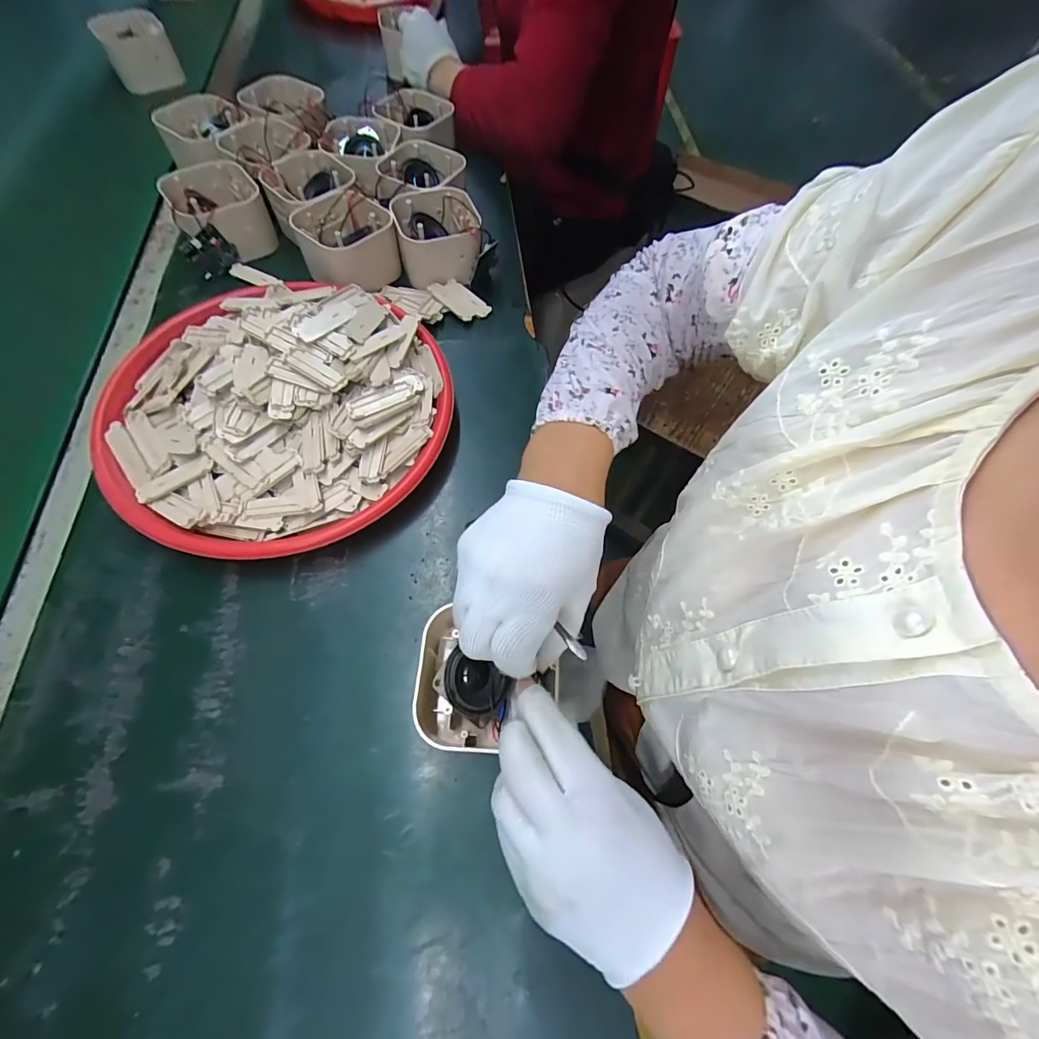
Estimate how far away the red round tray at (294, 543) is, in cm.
39.6
